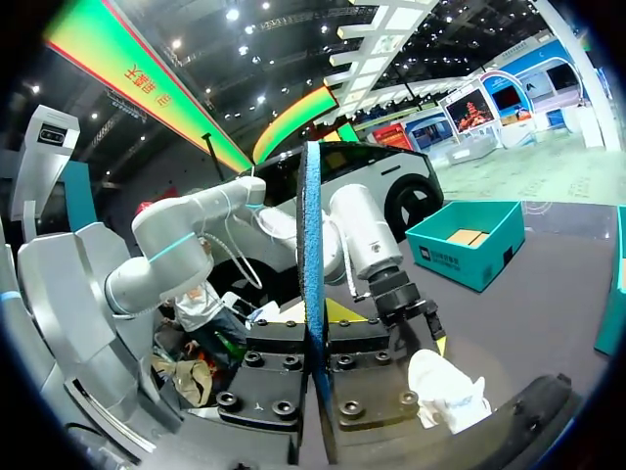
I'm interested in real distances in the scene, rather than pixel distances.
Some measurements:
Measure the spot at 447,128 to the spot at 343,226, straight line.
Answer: 8.27 m.
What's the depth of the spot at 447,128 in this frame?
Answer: 6.05 m.
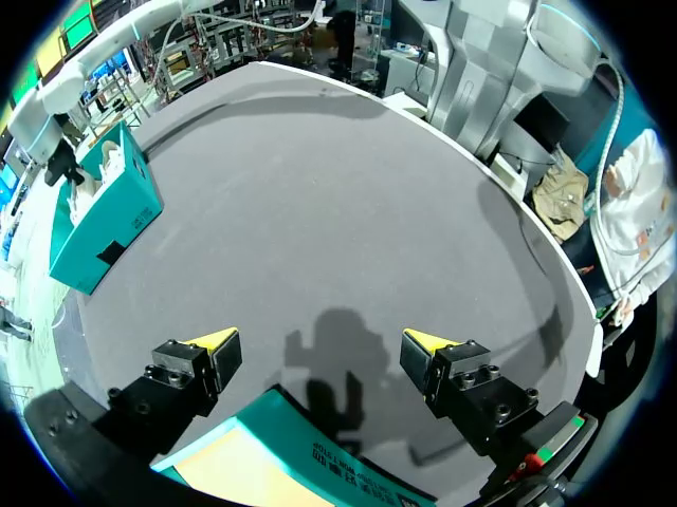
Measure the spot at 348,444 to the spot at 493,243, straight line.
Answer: 0.42 m.
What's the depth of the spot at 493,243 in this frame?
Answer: 0.35 m.
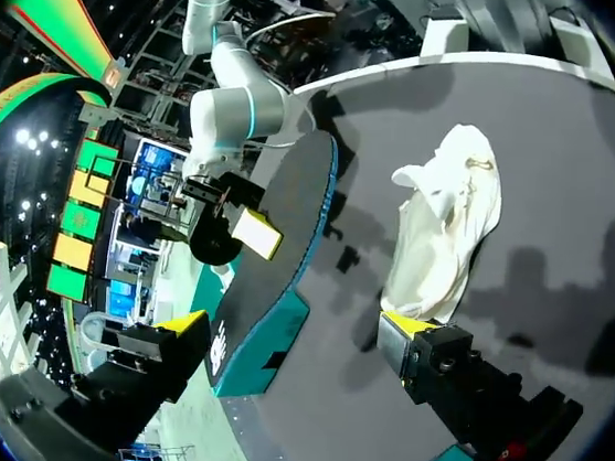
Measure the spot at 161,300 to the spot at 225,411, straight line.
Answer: 3.42 m.
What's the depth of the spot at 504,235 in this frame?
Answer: 0.23 m.
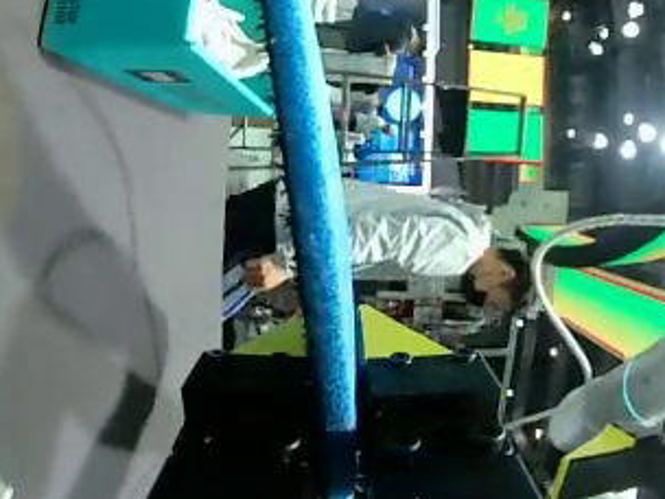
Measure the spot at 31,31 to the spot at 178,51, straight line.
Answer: 0.13 m.
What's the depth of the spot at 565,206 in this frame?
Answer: 6.19 m.
